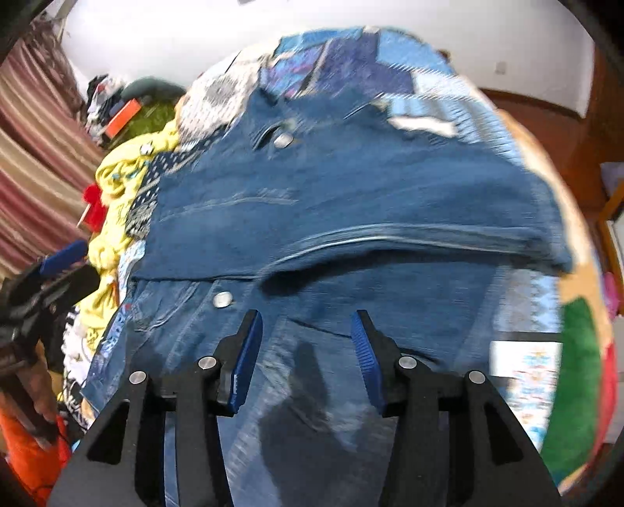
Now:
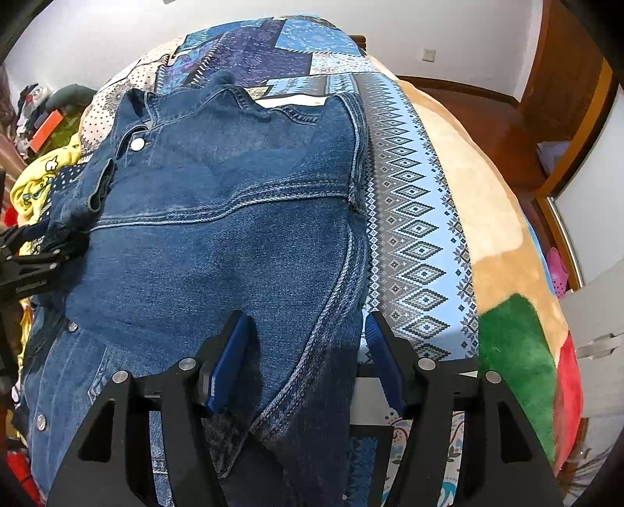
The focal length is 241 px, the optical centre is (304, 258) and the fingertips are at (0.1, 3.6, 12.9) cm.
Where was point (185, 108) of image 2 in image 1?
[329, 113]
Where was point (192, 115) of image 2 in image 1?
[339, 122]
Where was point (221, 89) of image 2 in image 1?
[366, 103]
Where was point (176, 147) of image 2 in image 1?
[331, 149]
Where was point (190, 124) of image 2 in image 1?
[340, 131]
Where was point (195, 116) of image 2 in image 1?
[344, 124]
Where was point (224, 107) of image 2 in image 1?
[369, 120]
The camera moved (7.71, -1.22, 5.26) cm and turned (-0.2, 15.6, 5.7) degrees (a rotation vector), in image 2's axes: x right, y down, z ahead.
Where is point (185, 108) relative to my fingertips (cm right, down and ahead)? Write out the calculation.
Same point in image 1: (329, 113)
Lens distortion: too large to triangulate
Depth ≈ 21.1 cm
Right of the camera ≈ -13.6 cm
Down from the camera ≈ -17.1 cm
Offset = (right, down, depth) − fingertips = (-13.6, -17.1, 21.1) − (0.1, 3.6, 12.9) = (-13.7, -20.7, 8.2) cm
Between the fingers? no
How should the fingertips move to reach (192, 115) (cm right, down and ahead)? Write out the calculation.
Same point in image 1: (339, 122)
Lens distortion: too large to triangulate
Depth ≈ 20.6 cm
Right of the camera ≈ -12.1 cm
Down from the camera ≈ -15.4 cm
Offset = (right, down, depth) − fingertips = (-12.1, -15.4, 20.6) − (0.1, 3.6, 12.9) = (-12.2, -19.0, 7.7) cm
Between the fingers? no
